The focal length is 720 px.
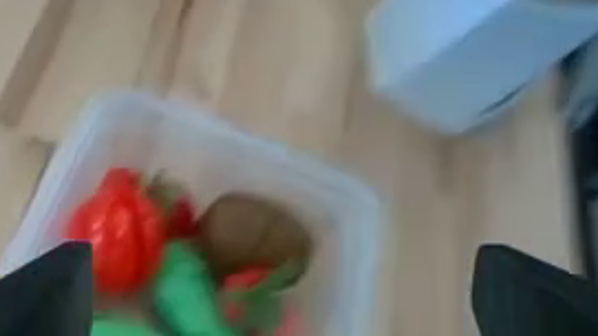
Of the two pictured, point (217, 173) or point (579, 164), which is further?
point (579, 164)

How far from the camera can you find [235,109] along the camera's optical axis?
54.8cm

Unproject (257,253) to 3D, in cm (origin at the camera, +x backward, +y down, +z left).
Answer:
(-46.3, 5.5, 2.8)

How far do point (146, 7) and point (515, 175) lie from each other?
34.1 centimetres

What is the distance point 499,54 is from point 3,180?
35.6 cm

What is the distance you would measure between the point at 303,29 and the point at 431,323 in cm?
27.5

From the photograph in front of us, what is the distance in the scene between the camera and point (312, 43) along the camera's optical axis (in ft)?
2.061

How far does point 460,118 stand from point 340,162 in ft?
0.361

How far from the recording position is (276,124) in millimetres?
557

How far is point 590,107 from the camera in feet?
2.540

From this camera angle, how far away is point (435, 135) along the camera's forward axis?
24.34 inches

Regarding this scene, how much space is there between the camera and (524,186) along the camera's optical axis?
0.626 m

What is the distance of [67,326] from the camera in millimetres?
89

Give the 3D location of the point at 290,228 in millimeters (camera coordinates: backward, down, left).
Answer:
(-475, 40, 7)

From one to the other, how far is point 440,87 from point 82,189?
11.45 inches

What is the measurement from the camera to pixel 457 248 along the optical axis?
55.8 cm

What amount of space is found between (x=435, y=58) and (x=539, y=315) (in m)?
0.470

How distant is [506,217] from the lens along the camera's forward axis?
598 mm

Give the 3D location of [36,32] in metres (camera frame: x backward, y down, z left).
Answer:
(-0.521, -0.103, 0.199)
